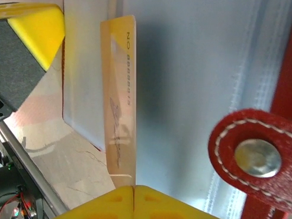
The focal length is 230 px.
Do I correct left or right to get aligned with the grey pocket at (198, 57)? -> right
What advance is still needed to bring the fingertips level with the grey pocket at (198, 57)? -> 2.3 cm
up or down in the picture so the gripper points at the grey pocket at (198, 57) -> up
